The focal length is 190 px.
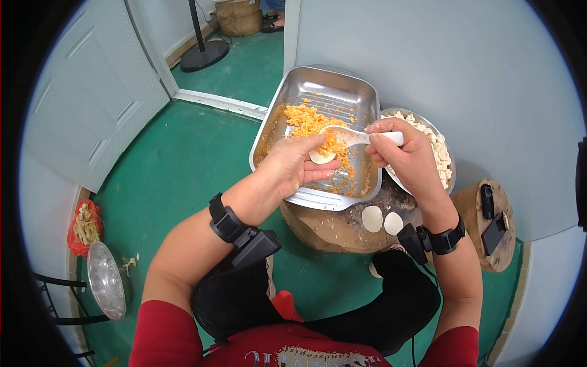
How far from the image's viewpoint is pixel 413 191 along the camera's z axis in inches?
7.87

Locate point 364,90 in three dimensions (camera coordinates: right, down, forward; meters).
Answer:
(0.162, -0.263, 0.459)

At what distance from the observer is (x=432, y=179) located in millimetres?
184

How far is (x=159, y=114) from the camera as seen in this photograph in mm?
873

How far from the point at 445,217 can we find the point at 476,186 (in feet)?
1.468

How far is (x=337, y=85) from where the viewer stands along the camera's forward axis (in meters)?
0.468

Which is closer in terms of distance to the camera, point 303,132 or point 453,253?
point 453,253

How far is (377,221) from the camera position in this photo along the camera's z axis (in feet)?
1.195

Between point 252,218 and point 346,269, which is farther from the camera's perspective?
point 346,269

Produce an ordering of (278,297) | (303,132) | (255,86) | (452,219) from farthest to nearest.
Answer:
(255,86), (278,297), (303,132), (452,219)

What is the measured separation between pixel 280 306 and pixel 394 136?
59.6cm

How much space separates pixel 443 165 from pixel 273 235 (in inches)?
18.05

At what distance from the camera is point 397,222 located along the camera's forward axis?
0.371 m

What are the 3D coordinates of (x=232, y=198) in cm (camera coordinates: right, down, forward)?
(-8.8, 1.6, 21.4)

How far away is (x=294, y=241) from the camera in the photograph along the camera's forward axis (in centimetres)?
71.8

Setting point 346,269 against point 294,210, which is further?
point 346,269

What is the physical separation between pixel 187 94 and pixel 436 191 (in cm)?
126.6

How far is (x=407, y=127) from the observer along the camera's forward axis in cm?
19.5

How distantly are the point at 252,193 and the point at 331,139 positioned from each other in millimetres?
153

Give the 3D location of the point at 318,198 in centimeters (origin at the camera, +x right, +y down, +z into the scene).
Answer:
(2.0, 2.2, 29.9)

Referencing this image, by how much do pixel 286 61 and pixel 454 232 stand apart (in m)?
0.597

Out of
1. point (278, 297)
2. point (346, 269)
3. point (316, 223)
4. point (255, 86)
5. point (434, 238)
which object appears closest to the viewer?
point (434, 238)

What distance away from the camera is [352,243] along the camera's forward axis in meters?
0.347
